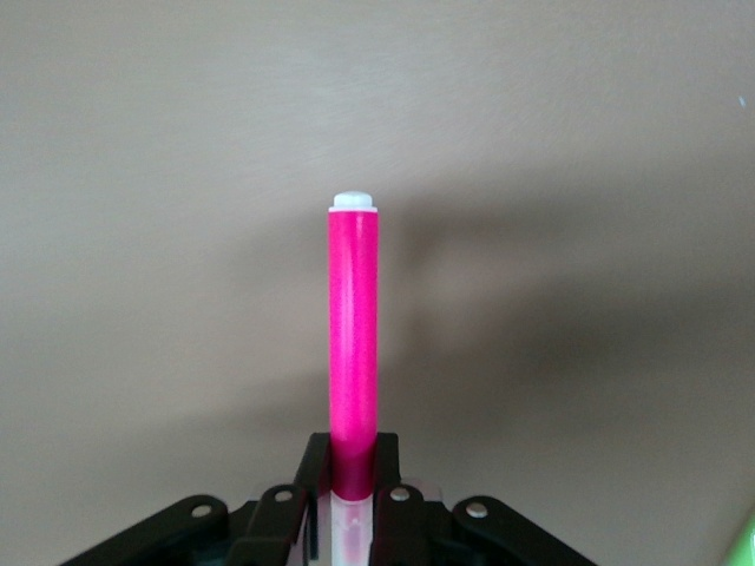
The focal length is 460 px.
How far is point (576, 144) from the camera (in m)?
0.179
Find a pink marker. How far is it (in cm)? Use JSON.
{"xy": [352, 215], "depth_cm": 13.0}
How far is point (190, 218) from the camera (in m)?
0.195
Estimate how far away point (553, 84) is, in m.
0.173
